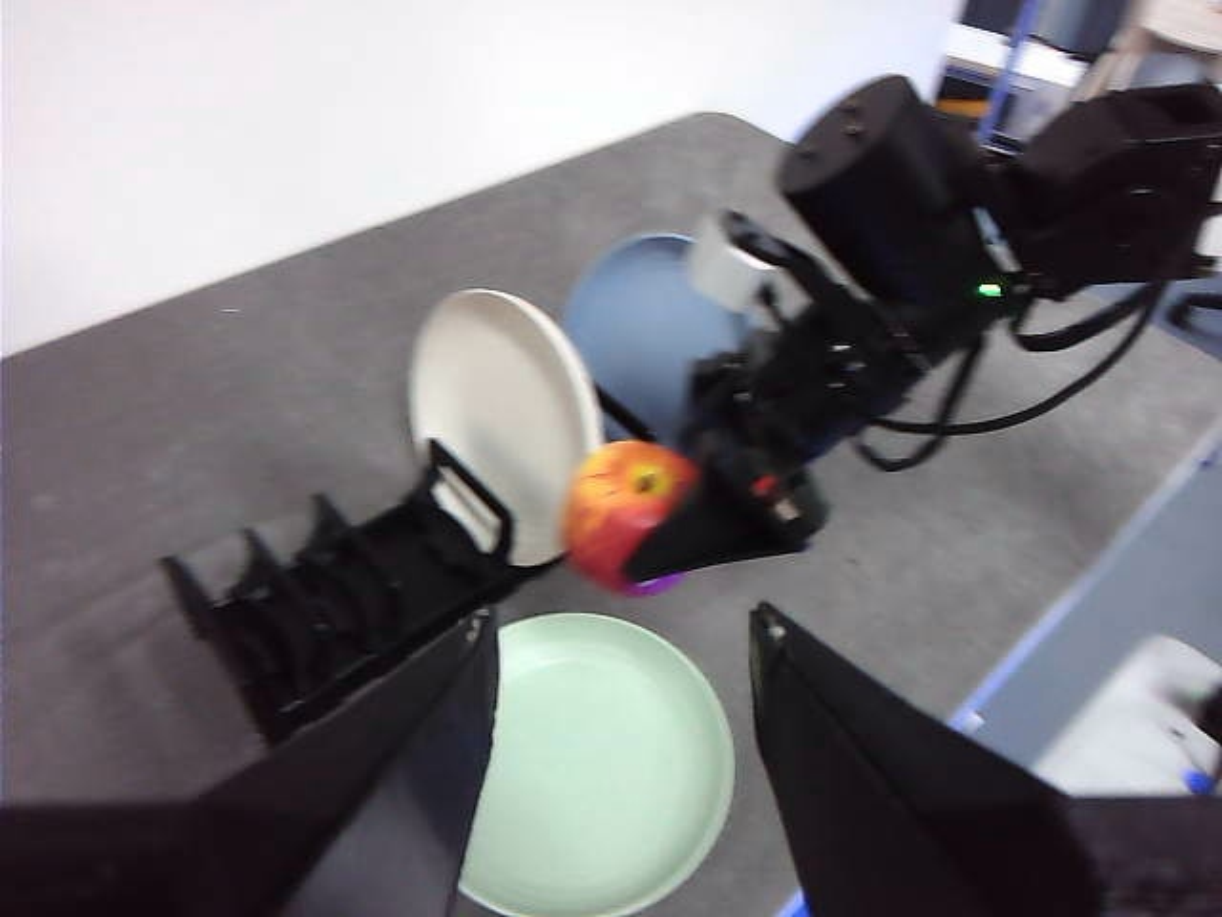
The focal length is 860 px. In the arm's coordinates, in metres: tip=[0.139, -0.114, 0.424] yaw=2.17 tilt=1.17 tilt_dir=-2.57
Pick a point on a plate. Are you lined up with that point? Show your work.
Plate: at (604, 765)
Spot straight below the gripper: below the image
Error right in the image ≈ 0.010 m
Error up in the image ≈ 0.185 m
Image right, in the arm's axes = (cos(yaw), sin(yaw)) = (cos(2.17), sin(2.17)) = (-0.564, 0.826)
Image up, in the arm's axes = (-sin(yaw), cos(yaw)) = (-0.826, -0.564)
Move = error right × image right + error up × image up = 0.010 × (-0.564, 0.826) + 0.185 × (-0.826, -0.564) = (-0.158, -0.096) m
Target = tip + move = (0.139, -0.114) + (-0.158, -0.096) = (-0.019, -0.210) m
Distance to move = √((-0.158)² + (-0.096)²) = 0.185 m
Lined up (within 0.02 m)? 0.185 ≥ 0.02, so no
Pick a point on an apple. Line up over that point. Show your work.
Apple: at (631, 512)
Spot straight below the gripper: below the image
Error right in the image ≈ 0.014 m
Error up in the image ≈ 0.194 m
Image right, in the arm's axes = (cos(yaw), sin(yaw)) = (cos(2.17), sin(2.17)) = (-0.564, 0.826)
Image up, in the arm's axes = (-sin(yaw), cos(yaw)) = (-0.826, -0.564)
Move = error right × image right + error up × image up = 0.014 × (-0.564, 0.826) + 0.194 × (-0.826, -0.564) = (-0.168, -0.098) m
Target = tip + move = (0.139, -0.114) + (-0.168, -0.098) = (-0.029, -0.212) m
Distance to move = √((-0.168)² + (-0.098)²) = 0.194 m
Lined up before the move (within 0.02 m)? 0.194 ≥ 0.02, so no
